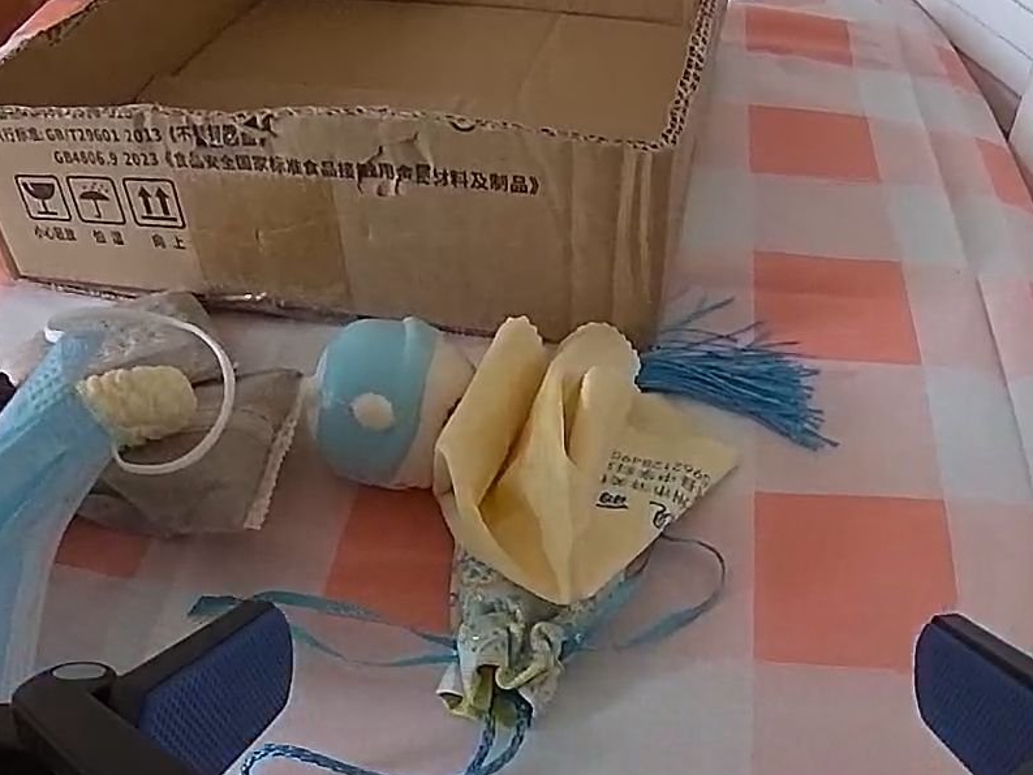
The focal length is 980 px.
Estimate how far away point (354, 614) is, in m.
0.240
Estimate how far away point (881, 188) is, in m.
0.387
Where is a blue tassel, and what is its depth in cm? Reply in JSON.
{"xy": [737, 371], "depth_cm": 30.3}
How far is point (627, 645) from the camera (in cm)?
23.7
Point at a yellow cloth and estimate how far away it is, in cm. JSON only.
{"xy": [563, 472], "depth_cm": 22.1}
